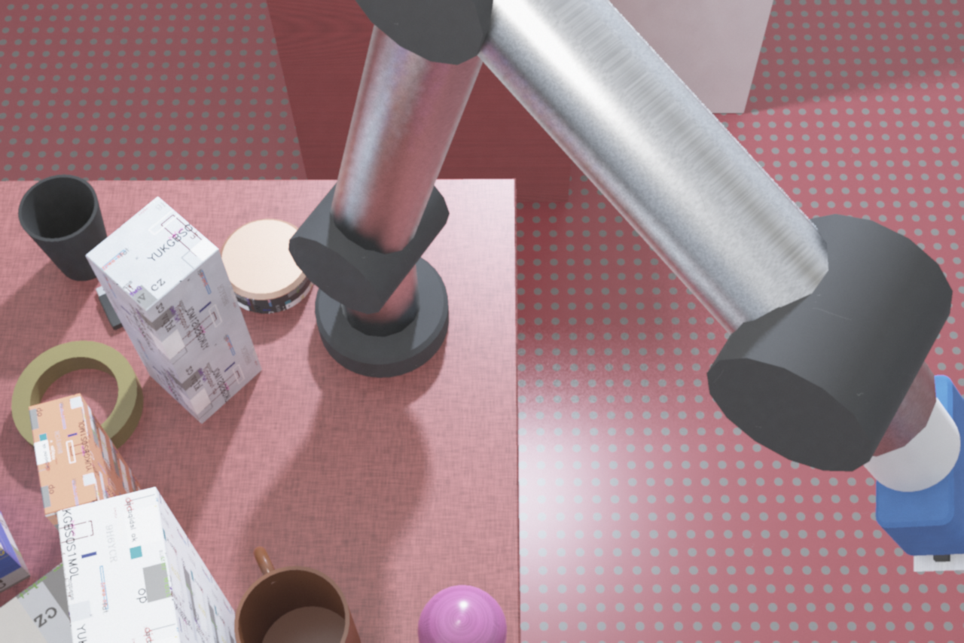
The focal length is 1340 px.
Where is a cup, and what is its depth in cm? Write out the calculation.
Location: (62, 217)
Endpoints: (43, 251), (98, 201)
Apparent size = sqrt((98 - 43)**2 + (251 - 201)**2) = 74 px
Physical size ~ 6.9 cm
Depth = focal length * physical size / apparent size = 1340 * 6.9 / 74 = 124.9 cm
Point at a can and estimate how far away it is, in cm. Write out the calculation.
Location: (263, 266)
Endpoints: (253, 221), (278, 311)
Apparent size = sqrt((278 - 253)**2 + (311 - 221)**2) = 93 px
Physical size ~ 8.8 cm
Depth = focal length * physical size / apparent size = 1340 * 8.8 / 93 = 126.8 cm
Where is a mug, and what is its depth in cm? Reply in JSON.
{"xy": [293, 607], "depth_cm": 108.5}
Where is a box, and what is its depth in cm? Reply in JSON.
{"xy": [177, 308], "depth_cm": 101.9}
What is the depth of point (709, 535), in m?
2.030
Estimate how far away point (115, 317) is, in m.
1.214
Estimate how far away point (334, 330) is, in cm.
117.4
